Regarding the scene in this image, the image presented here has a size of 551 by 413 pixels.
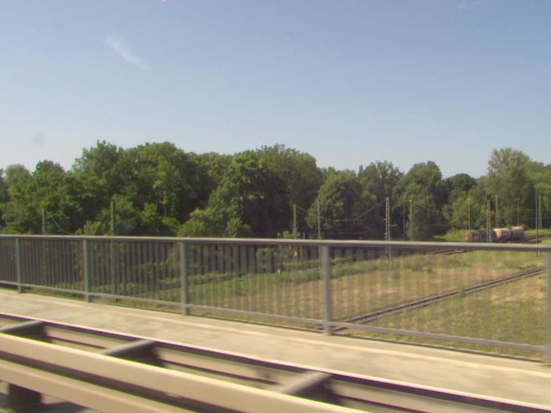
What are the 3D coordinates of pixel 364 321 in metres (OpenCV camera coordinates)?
(7.79, 9.62, 46.78)

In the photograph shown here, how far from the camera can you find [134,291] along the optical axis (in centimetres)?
809

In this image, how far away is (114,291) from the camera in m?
8.61

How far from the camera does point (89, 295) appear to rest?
9045 mm

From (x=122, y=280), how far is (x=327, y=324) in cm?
4125

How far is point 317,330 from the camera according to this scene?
46.2 m

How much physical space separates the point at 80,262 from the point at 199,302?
284cm

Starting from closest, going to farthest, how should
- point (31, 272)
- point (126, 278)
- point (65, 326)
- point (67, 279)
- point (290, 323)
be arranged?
point (65, 326), point (126, 278), point (67, 279), point (31, 272), point (290, 323)

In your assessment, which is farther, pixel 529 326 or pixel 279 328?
pixel 279 328

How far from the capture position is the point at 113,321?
723cm

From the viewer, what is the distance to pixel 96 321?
7.36 meters

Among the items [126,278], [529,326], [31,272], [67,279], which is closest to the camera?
[126,278]

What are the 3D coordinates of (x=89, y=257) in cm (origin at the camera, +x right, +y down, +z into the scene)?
(-279, 77, 904)

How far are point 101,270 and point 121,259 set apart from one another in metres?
0.60

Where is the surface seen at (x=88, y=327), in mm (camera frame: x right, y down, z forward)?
(-2182, 1391, 6990)

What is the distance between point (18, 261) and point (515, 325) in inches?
1593

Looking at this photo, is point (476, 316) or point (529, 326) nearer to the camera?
point (529, 326)

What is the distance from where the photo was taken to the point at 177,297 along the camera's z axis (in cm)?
752

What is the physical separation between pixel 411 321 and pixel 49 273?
39202 millimetres

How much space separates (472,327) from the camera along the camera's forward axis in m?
41.8

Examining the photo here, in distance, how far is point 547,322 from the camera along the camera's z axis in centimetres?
4227

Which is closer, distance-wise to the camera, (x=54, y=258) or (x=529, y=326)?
(x=54, y=258)

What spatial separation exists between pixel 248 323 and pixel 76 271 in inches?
1580
